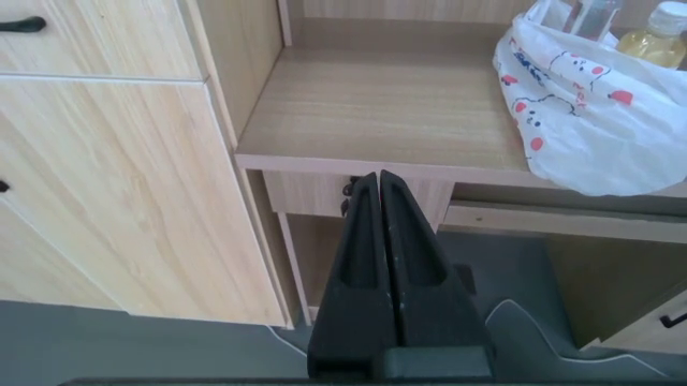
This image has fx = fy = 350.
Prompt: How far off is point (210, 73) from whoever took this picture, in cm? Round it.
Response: 39 centimeters

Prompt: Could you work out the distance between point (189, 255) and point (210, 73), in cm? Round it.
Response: 37 centimeters

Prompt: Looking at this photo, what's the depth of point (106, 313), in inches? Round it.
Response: 36 inches

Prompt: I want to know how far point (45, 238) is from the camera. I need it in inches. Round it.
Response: 25 inches

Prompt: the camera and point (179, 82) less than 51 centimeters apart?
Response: yes

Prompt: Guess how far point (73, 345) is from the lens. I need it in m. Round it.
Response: 0.87 meters

